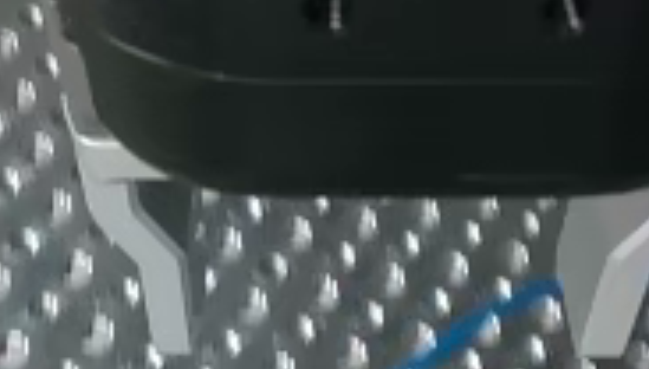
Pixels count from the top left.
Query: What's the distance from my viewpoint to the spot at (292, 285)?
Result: about 27.8 cm
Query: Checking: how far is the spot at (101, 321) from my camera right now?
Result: about 25.8 cm
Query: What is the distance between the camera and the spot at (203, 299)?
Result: about 26.8 cm
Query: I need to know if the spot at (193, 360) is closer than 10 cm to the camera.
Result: no
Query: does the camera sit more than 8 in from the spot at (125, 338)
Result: yes
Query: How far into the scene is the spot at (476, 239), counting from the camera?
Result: about 30.4 cm
